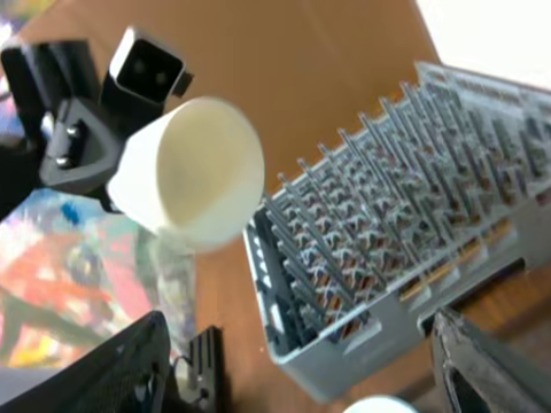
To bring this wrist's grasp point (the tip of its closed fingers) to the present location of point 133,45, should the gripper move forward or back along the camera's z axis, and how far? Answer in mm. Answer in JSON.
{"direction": "forward", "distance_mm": 194}

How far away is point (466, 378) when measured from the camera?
0.069 metres

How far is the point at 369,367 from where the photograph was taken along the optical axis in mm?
460

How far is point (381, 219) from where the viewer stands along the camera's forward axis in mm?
620

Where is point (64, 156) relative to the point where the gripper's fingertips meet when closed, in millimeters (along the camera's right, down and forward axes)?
(-149, -69, 168)

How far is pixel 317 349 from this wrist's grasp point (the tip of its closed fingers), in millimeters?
365

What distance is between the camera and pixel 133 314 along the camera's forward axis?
1.098 meters

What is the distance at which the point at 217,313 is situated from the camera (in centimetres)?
75.5

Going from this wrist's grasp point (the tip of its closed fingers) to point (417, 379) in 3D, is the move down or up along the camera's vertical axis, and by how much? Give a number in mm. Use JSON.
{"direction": "down", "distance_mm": 168}

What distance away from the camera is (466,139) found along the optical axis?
0.629 m

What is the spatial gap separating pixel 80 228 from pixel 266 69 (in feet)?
1.995

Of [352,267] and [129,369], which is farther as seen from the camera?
[352,267]

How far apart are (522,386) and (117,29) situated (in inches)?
34.25

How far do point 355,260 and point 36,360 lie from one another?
1035 millimetres

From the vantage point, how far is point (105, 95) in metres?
0.302

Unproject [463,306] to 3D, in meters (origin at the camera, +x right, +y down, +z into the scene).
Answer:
(0.234, 0.125, 0.452)

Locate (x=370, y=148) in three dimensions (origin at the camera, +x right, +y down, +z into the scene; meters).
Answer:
(0.205, -0.125, 0.794)

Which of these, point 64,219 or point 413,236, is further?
point 64,219

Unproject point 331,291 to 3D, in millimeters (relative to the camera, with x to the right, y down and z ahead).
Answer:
(88, 133, 580)

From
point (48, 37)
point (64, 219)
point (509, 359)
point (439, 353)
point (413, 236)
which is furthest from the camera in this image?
point (64, 219)

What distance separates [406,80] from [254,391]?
2.549ft

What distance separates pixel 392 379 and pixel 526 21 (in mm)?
583

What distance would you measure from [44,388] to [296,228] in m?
0.701

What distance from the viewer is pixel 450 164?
60.6 cm

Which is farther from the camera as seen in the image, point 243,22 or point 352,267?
point 243,22

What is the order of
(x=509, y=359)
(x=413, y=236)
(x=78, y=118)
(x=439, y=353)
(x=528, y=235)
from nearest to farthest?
1. (x=509, y=359)
2. (x=439, y=353)
3. (x=78, y=118)
4. (x=528, y=235)
5. (x=413, y=236)

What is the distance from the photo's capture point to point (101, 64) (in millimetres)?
780
